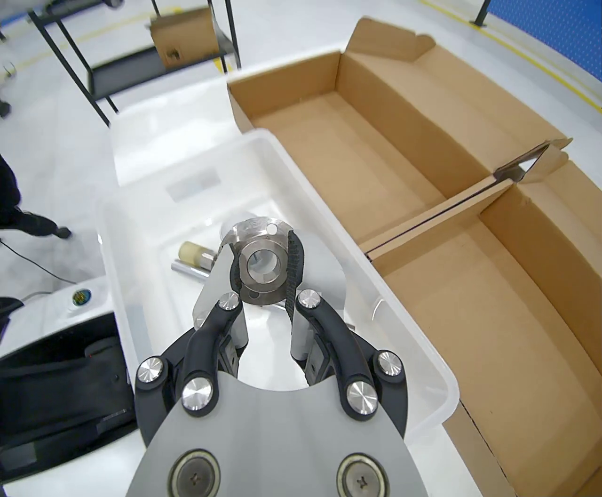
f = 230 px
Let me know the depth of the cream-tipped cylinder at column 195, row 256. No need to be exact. approx. 27 centimeters
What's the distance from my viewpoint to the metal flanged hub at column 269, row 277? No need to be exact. approx. 13 centimeters
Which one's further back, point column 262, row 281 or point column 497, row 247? point column 497, row 247
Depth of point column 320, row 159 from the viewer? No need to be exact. approx. 36 centimeters
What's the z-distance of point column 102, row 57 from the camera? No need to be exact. approx. 176 centimeters
